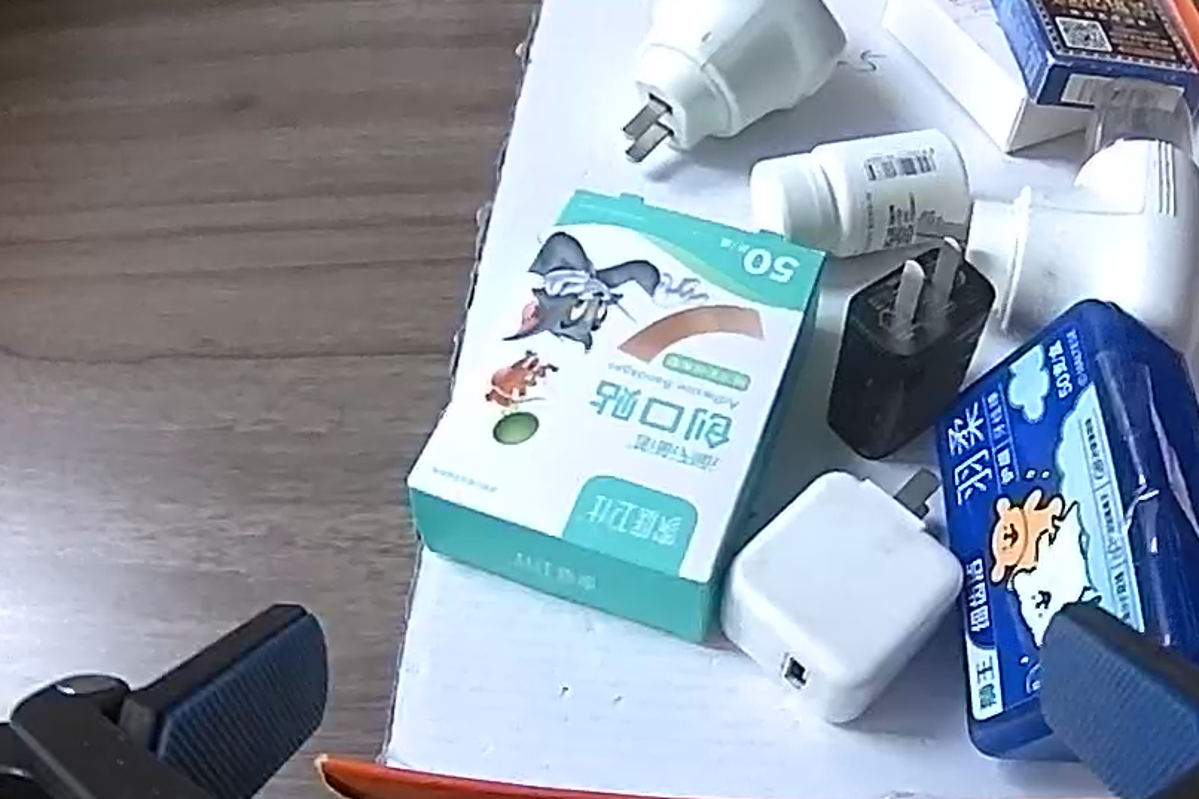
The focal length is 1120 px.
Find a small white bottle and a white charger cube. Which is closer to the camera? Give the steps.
Small white bottle: pixel (860, 191), depth ~ 30.0 cm
White charger cube: pixel (842, 610), depth ~ 22.6 cm
Comparison: 22.6 < 30.0
Closer: white charger cube
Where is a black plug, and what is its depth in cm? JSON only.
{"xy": [902, 350], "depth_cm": 25.4}
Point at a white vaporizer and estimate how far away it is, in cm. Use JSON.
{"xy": [1111, 249], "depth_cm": 26.9}
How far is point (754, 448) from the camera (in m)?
0.247
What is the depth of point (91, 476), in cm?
27.2
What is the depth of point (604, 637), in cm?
24.8
